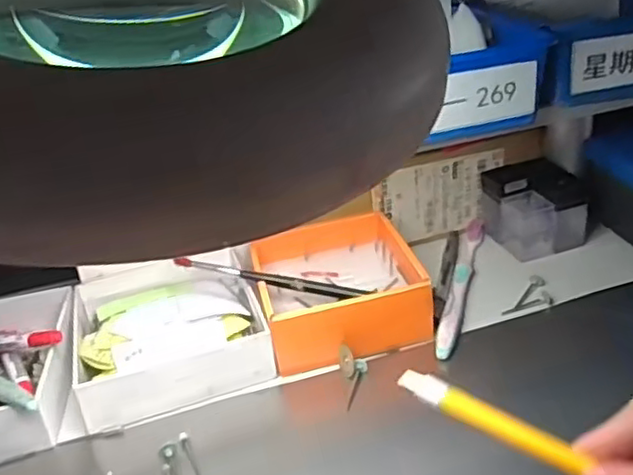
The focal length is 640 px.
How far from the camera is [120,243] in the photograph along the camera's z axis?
165 millimetres

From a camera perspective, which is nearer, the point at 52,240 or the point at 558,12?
the point at 52,240

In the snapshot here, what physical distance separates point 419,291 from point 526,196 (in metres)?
0.168

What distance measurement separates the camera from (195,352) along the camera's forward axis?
452 mm

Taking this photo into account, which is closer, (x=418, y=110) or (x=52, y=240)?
(x=52, y=240)

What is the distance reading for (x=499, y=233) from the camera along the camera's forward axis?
1.896 feet

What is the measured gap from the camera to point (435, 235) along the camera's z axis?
595mm

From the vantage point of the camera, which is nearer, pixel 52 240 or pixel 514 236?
pixel 52 240

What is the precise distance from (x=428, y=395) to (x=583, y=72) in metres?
0.285

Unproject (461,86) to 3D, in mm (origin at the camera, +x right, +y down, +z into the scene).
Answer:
(99, -104, 428)

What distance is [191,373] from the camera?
1.481 feet

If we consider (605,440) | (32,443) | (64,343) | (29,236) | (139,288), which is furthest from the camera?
(139,288)

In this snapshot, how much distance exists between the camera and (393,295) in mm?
458

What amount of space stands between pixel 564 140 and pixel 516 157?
1.80 inches

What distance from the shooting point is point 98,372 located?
46.9cm

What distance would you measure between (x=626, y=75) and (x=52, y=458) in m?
0.484

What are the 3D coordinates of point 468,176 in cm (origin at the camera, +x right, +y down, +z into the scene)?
(13.8, -5.7, 57.4)

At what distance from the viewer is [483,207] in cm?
59.0

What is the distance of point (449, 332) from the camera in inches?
18.42

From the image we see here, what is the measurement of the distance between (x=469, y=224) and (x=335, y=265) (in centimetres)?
14.4

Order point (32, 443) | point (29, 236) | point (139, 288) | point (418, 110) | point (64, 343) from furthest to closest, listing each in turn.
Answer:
1. point (139, 288)
2. point (64, 343)
3. point (32, 443)
4. point (418, 110)
5. point (29, 236)

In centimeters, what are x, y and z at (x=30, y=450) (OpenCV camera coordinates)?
(-18.3, 13.4, 42.7)

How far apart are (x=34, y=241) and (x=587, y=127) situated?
525 mm
